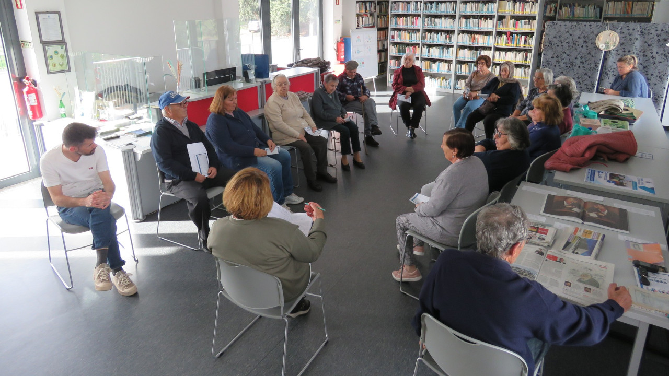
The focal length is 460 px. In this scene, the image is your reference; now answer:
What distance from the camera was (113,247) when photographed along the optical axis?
126 inches

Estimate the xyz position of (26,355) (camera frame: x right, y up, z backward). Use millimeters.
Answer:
(-1722, -941, -2578)

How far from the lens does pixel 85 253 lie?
12.0 feet

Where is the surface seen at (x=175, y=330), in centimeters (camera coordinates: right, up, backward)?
(-96, -86, -278)

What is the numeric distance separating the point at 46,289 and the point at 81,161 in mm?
930

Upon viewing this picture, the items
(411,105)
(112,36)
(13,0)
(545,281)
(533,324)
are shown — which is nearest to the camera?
(533,324)

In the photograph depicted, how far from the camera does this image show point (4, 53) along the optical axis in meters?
4.59

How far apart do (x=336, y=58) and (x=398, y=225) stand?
24.5ft

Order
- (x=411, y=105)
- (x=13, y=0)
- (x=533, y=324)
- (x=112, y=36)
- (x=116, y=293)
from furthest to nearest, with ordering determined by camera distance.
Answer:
(x=411, y=105)
(x=112, y=36)
(x=13, y=0)
(x=116, y=293)
(x=533, y=324)

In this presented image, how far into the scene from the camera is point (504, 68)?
19.6 feet

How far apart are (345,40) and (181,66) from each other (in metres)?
5.44

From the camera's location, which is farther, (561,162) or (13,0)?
(13,0)

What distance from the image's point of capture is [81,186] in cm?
317

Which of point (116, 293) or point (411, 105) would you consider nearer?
point (116, 293)

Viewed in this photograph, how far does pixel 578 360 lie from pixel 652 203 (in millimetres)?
2346

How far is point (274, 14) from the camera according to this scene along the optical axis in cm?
845

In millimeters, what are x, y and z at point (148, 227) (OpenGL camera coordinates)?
(-1642, -353, -4070)

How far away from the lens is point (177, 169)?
3625 mm

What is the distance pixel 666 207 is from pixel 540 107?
1.18 m

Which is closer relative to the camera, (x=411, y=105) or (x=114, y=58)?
(x=114, y=58)

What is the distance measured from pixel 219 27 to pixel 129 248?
2.73m

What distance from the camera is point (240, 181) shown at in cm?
218

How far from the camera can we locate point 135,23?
18.9ft
